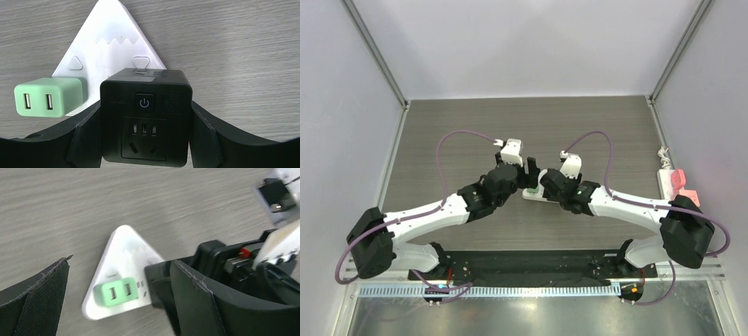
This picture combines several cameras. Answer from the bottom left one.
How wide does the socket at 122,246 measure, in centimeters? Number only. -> 7.5
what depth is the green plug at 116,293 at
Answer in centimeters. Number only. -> 25.4
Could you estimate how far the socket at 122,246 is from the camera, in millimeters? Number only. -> 300
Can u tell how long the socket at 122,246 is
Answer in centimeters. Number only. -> 11.3
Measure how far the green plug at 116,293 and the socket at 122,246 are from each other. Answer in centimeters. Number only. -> 7.1
